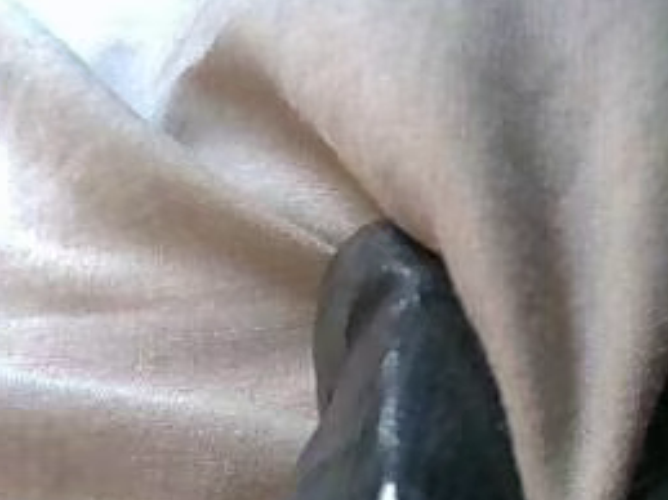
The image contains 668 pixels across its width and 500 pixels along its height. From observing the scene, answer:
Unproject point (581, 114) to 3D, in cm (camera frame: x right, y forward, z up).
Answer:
(1.7, 7.0, 0.9)

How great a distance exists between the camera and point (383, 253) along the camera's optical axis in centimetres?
7.0

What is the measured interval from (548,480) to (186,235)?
6.1 cm

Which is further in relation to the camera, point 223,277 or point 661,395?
point 223,277

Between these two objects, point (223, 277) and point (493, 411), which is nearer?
point (493, 411)

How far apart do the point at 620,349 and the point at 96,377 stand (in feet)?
0.202

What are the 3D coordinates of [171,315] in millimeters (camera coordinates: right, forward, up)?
(-16, 107, -7)

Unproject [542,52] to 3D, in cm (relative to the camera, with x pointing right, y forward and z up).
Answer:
(1.5, 7.5, 1.4)

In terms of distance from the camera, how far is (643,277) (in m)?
0.060

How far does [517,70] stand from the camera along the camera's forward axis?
0.245ft

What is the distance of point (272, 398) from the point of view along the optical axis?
97mm

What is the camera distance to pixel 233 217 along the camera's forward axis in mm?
104

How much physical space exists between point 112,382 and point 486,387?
0.177 ft

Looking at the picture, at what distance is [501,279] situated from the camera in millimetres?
63

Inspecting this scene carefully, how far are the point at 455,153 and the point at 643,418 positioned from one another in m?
0.023

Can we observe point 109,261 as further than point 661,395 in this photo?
Yes

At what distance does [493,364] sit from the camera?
6.0cm

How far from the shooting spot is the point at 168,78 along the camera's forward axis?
12.2 centimetres

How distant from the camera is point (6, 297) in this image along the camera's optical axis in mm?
117

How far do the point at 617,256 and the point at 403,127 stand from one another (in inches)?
0.81
